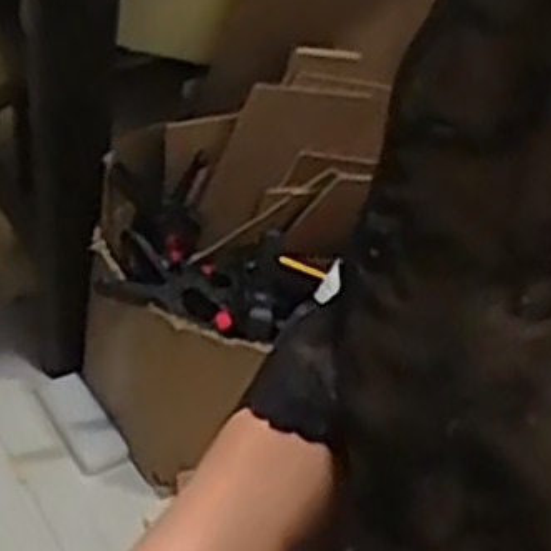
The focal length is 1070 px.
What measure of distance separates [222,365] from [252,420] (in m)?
0.906

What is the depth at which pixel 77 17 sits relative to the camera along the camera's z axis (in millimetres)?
1192

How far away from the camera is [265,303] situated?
1.258 meters

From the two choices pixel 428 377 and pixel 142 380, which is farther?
pixel 142 380

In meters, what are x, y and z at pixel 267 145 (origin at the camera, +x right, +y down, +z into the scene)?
(-0.010, -0.160, 1.315)

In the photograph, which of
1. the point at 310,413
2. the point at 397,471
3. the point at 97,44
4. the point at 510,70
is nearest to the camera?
the point at 510,70

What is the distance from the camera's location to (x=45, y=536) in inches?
50.81

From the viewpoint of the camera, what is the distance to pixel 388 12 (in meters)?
1.301

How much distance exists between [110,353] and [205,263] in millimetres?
190

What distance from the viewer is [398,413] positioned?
30.2cm

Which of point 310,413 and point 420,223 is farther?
point 310,413

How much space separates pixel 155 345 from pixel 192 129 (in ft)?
0.918

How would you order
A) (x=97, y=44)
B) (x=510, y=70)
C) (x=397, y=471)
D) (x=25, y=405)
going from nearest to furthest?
(x=510, y=70), (x=397, y=471), (x=97, y=44), (x=25, y=405)

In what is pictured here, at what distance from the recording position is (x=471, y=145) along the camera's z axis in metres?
0.289

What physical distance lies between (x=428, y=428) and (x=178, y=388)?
1.068m

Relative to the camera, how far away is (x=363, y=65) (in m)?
1.320

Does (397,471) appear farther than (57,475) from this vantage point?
No

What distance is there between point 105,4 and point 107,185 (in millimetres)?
213

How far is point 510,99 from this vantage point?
280 mm

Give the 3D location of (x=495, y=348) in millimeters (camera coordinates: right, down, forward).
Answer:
(55, 18, 274)

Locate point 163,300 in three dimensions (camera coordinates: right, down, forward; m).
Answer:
(-0.129, 0.029, 1.240)

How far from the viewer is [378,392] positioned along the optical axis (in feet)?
1.013

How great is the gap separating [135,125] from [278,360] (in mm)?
870
